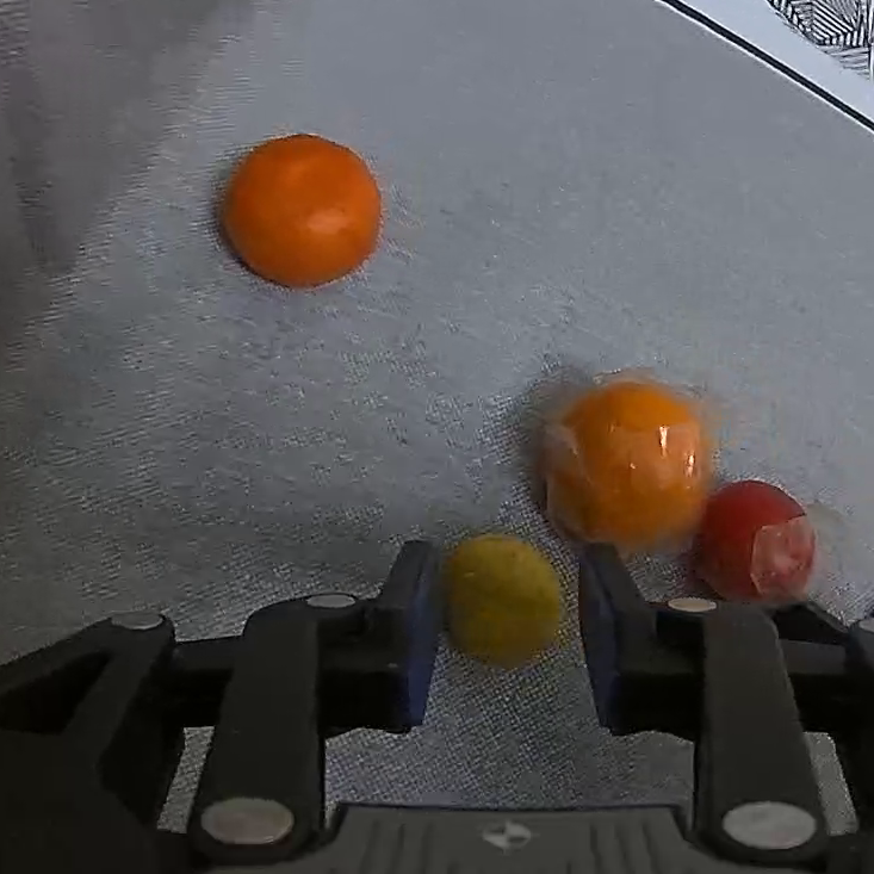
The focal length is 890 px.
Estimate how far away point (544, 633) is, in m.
0.187
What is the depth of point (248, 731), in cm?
7.3
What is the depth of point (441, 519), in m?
0.204
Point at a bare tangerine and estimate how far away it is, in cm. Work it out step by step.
Pixel: (303, 208)
Endpoints: (225, 183), (379, 241)
Apparent span = √((379 - 225)² + (241 - 183)²) = 165 px
True span ≈ 4.0 cm
Distance = focal length · true span / apparent span = 890 · 4.0 / 165 = 21.6 cm
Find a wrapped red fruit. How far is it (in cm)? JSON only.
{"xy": [756, 539], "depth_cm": 21.0}
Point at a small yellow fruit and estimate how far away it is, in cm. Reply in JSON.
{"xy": [502, 599], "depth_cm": 18.2}
